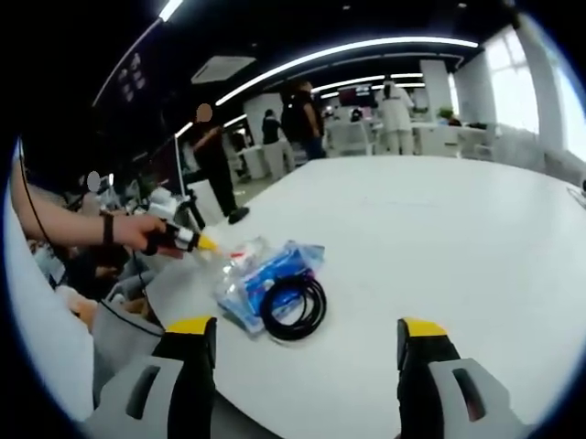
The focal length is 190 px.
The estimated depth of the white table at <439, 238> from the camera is 33.7 cm.
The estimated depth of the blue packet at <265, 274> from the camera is 34.6 cm.
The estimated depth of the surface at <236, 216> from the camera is 66.5 cm.
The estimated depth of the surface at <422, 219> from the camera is 41.0 cm.
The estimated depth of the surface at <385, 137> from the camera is 239.1 cm.
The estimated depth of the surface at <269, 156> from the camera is 339.9 cm.
